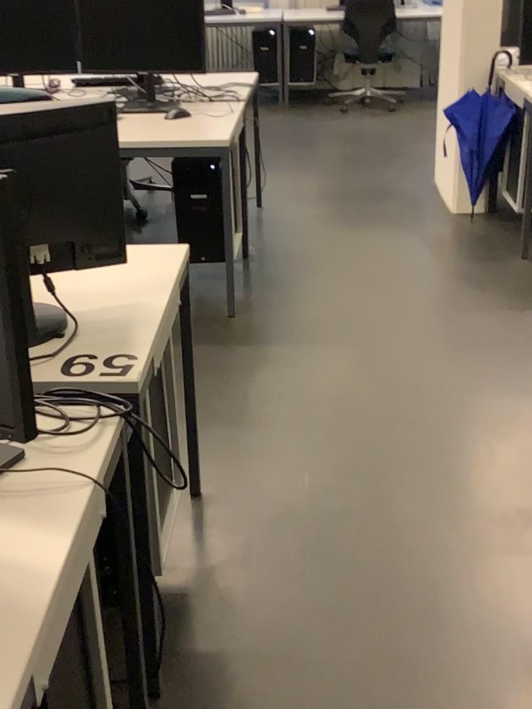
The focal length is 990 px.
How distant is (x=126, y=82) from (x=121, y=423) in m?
2.79

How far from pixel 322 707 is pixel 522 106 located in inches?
135

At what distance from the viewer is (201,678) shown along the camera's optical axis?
2.13 metres

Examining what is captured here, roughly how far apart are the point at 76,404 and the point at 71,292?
500 mm

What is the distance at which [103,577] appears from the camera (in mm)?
1787

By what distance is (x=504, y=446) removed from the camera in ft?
9.78

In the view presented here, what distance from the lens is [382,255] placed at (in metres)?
4.64

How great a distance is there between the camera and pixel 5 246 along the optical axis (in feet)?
4.09

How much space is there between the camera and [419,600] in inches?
92.2

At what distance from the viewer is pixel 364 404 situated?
3.25 meters

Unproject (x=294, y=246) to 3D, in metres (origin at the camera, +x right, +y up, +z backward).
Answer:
(0.14, 0.53, -4.79)

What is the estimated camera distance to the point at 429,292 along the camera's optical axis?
13.7ft

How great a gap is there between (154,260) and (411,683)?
3.64ft

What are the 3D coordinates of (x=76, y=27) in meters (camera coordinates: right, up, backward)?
(-0.81, 1.40, -4.13)

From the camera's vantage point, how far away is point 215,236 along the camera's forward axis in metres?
4.10

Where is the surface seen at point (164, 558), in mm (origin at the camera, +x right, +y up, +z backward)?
(-258, -514, -2527)
